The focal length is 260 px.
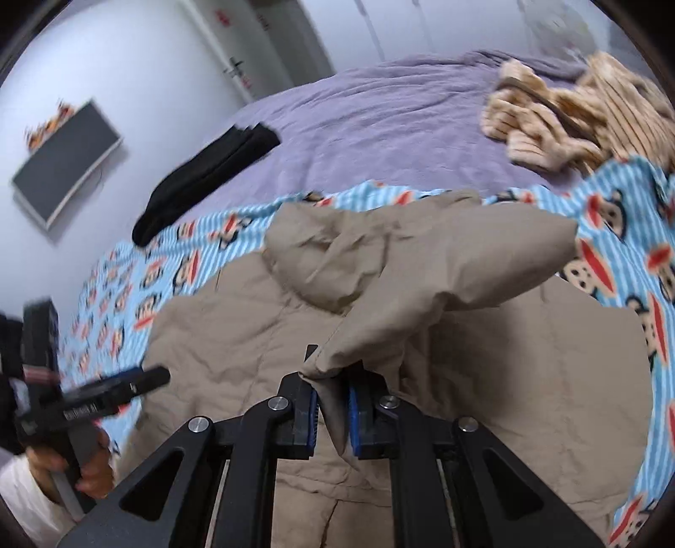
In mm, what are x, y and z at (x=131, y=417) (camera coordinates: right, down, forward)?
(-318, 208, 284)

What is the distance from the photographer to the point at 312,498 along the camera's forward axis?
15.8cm

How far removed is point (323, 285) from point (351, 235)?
6.2 cm

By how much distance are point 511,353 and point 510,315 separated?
3.4cm

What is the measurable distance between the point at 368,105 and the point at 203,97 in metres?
1.732

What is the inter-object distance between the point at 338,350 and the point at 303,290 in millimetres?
192

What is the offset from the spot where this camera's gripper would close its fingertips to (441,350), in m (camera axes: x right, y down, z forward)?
(0.088, 0.014, 0.060)

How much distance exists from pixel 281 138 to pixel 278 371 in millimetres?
649

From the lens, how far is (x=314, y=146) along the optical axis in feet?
1.714

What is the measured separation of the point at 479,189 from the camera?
327 mm

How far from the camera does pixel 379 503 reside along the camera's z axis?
0.140 meters

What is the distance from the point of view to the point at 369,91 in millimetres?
683

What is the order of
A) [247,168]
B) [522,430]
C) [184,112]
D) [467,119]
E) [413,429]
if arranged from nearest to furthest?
[413,429]
[522,430]
[467,119]
[247,168]
[184,112]

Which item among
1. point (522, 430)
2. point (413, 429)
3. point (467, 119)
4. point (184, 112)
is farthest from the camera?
point (184, 112)

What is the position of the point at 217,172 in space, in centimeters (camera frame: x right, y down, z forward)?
(-28.0, -28.6, 55.5)

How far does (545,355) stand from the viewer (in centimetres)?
15.9

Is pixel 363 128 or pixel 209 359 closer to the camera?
pixel 209 359

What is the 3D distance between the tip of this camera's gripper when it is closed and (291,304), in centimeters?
15.2

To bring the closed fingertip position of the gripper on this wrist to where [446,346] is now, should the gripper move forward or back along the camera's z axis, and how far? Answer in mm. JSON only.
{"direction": "forward", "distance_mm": 59}

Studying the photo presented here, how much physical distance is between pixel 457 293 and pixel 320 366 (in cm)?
5.0

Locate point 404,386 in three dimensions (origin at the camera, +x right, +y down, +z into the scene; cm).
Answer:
(5.5, 7.3, 17.6)

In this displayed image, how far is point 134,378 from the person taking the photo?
15.3 cm

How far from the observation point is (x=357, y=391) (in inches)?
3.37

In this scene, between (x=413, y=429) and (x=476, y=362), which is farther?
(x=476, y=362)

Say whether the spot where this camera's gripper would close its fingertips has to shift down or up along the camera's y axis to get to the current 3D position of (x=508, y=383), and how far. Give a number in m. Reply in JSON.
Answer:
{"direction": "down", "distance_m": 0.039}

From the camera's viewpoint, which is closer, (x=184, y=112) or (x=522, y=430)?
(x=522, y=430)

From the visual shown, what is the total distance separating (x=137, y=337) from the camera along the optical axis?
14.45 inches
